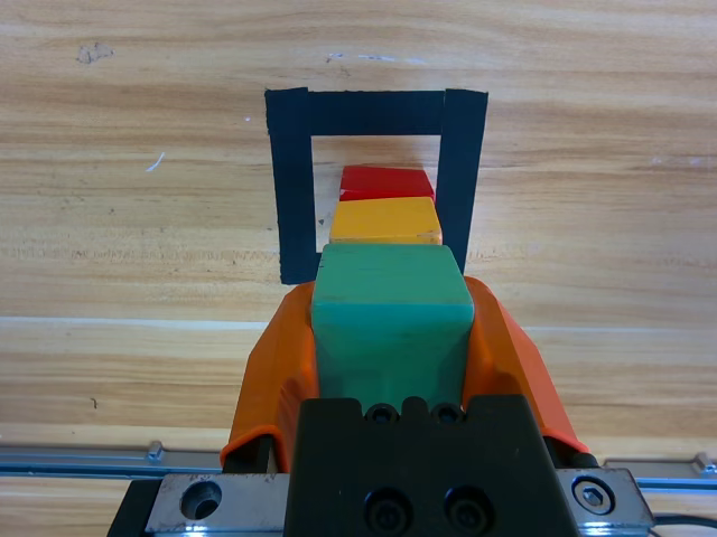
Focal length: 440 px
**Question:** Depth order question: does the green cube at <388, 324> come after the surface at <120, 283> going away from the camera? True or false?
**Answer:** False.

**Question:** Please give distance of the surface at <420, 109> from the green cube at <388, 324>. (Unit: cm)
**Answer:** 13.0 cm.

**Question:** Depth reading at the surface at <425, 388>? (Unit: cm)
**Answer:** 12.3 cm.

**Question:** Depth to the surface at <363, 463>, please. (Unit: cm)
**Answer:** 6.9 cm.

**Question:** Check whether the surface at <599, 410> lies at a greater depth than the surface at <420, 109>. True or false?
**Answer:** True.

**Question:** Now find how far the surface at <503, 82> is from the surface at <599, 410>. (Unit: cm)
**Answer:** 22.3 cm.

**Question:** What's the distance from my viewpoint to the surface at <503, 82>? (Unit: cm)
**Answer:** 19.9 cm.

